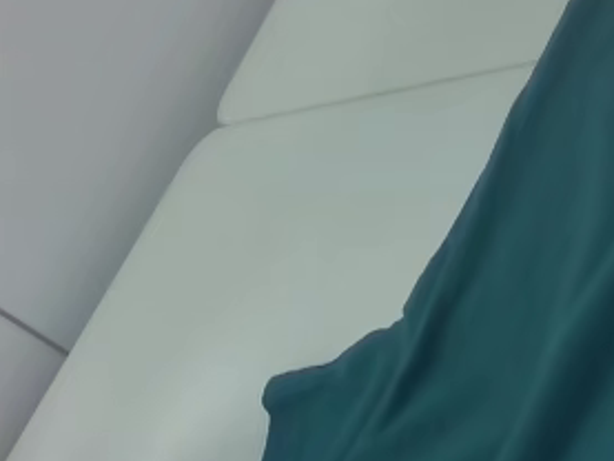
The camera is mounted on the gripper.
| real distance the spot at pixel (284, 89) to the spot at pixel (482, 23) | 18.8 cm |
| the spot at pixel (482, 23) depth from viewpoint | 68.5 cm |
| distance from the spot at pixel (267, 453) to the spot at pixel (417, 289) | 10.1 cm |
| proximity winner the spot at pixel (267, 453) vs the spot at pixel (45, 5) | the spot at pixel (267, 453) |
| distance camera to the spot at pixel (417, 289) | 56.7 cm |
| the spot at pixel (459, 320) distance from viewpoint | 53.0 cm |
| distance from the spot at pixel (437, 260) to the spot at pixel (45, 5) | 42.8 cm |
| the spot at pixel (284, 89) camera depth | 84.1 cm |
